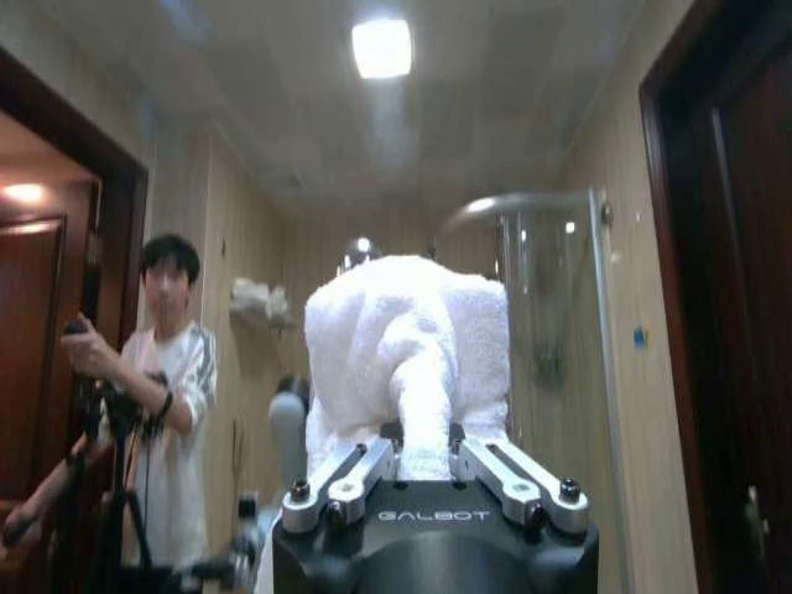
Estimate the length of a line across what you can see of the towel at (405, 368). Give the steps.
Real span ≈ 12.0 cm
Opposite edges: (311, 368), (507, 368)
Apparent span = 507 - 311 = 196 px
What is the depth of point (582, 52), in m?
1.743
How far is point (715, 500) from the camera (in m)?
1.265
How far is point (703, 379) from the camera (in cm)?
132.9
